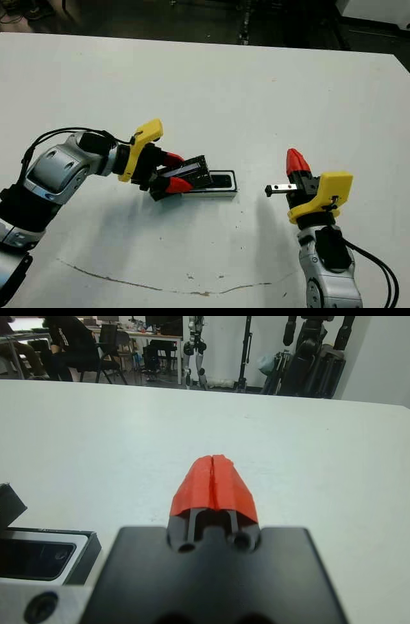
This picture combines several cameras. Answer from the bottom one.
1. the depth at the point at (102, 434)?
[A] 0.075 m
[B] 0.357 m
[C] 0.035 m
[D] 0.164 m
[B]
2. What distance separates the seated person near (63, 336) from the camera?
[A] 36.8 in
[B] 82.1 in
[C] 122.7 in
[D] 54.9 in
[B]
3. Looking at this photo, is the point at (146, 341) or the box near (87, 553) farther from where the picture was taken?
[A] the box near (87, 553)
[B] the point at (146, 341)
[B]
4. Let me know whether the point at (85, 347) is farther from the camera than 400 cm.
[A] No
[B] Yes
[A]
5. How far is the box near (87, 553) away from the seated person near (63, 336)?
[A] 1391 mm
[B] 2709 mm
[B]
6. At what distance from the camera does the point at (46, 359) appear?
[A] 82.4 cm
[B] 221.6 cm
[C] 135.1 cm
[B]
